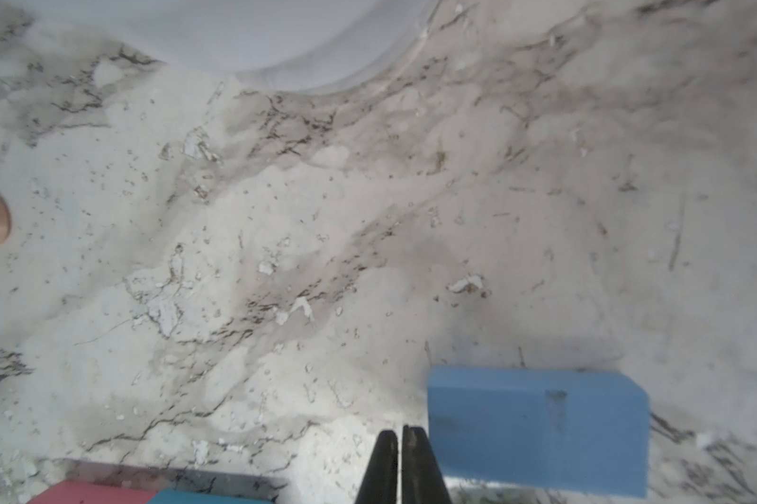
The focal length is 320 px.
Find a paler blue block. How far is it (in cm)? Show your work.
Location: (543, 429)
Edge pixels: (429, 426), (648, 435)
Span in pixels = √((648 − 429)² + (435 − 426)²) = 219 px
True span ≈ 6.0 cm
Depth = focal length × true span ÷ span in pixels = 320 × 6.0 ÷ 219 = 8.8 cm
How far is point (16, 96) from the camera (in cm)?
14.1
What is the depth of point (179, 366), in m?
0.136
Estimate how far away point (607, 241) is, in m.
0.097
